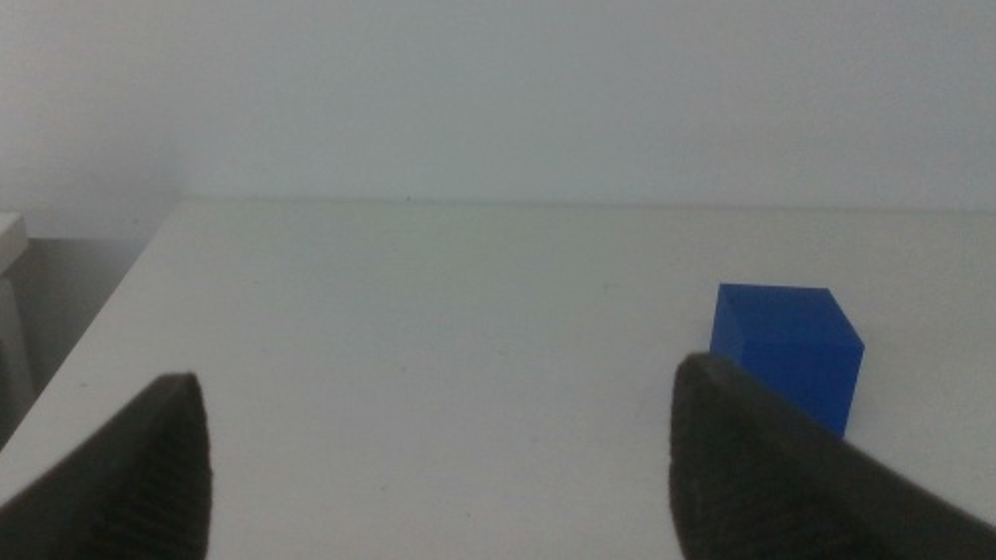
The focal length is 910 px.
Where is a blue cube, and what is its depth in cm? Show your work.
Location: (787, 351)
Endpoints: (721, 288), (858, 380)
Span in pixels = √((858 − 721)² + (380 − 288)²) = 165 px
Actual span ≈ 7.0 cm
Depth = focal length × actual span / span in pixels = 910 × 7.0 / 165 = 38.6 cm
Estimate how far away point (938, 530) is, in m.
0.07
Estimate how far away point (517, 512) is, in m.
0.38
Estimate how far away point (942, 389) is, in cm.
45.1
